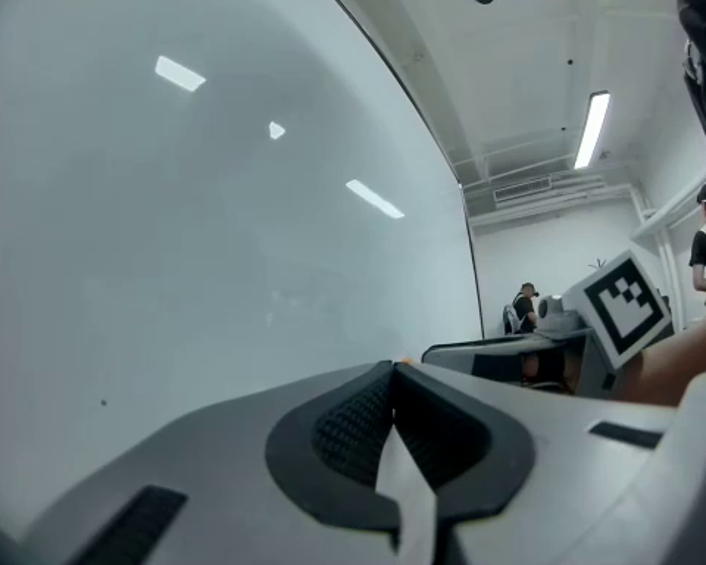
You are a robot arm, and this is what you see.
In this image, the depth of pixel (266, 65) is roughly 0.13 m.
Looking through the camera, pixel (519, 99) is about 1.48 m away.
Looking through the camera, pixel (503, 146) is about 2.19 m away.
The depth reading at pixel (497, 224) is 3.13 m.
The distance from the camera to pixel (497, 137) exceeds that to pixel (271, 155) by 1.93 m.
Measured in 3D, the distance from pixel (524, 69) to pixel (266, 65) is 2.71 m.
